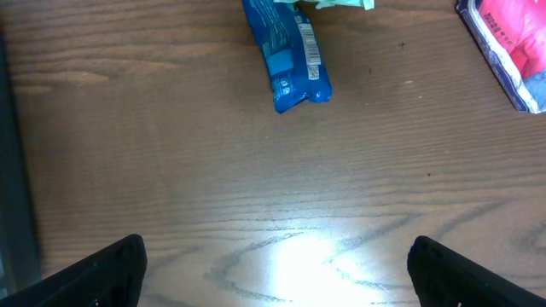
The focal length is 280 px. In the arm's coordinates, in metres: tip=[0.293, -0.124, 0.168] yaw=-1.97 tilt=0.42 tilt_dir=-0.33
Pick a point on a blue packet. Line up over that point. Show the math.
Blue packet: pixel (279, 24)
Going straight down, the gripper lands at: (279, 182)
Gap right in the picture: about -0.001 m
Gap up in the picture: about 0.139 m
Picture right, in the arm's axes = (cos(yaw), sin(yaw)) = (cos(-1.97), sin(-1.97)) = (-0.389, -0.921)
Picture up, in the arm's axes = (-sin(yaw), cos(yaw)) = (0.921, -0.389)
Move = gap right * picture right + gap up * picture up = -0.001 * (-0.389, -0.921) + 0.139 * (0.921, -0.389) = (0.128, -0.053) m
New position = tip + move = (0.293, -0.124) + (0.128, -0.053) = (0.421, -0.177) m
Distance to move = sqrt(0.128^2 + (-0.053)^2) = 0.139 m
Already lined up (within 0.02 m)? 0.139 >= 0.02, so no
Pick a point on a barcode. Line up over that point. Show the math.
Barcode: pixel (308, 35)
Going straight down, the gripper lands at: (279, 182)
Gap right in the picture: about 0.023 m
Gap up in the picture: about 0.129 m
Picture right, in the arm's axes = (cos(yaw), sin(yaw)) = (cos(-1.97), sin(-1.97)) = (-0.389, -0.921)
Picture up, in the arm's axes = (-sin(yaw), cos(yaw)) = (0.921, -0.389)
Move = gap right * picture right + gap up * picture up = 0.023 * (-0.389, -0.921) + 0.129 * (0.921, -0.389) = (0.110, -0.071) m
New position = tip + move = (0.293, -0.124) + (0.110, -0.071) = (0.403, -0.195) m
Distance to move = sqrt(0.110^2 + (-0.071)^2) = 0.131 m
Already lined up (within 0.02 m)? 0.131 >= 0.02, so no
